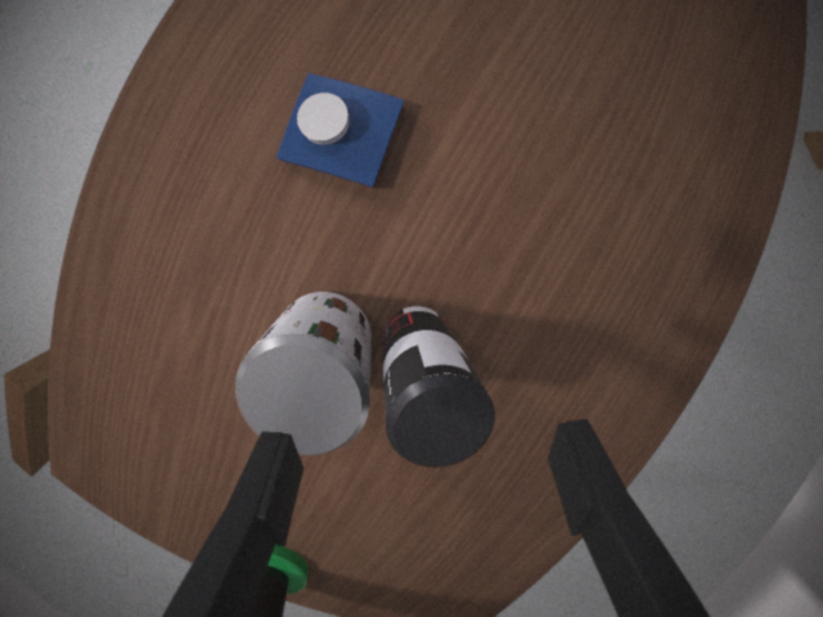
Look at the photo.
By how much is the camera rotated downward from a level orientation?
approx. 75°
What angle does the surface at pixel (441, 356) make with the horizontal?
approx. 90°
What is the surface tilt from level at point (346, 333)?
approx. 90°
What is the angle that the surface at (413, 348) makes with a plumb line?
approx. 0°
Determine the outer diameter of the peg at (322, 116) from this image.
approx. 3 cm
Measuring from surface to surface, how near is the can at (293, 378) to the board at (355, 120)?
approx. 8 cm
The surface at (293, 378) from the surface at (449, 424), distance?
approx. 8 cm
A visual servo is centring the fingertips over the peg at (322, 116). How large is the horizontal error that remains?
approx. 14 cm
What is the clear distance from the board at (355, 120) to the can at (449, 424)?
approx. 9 cm
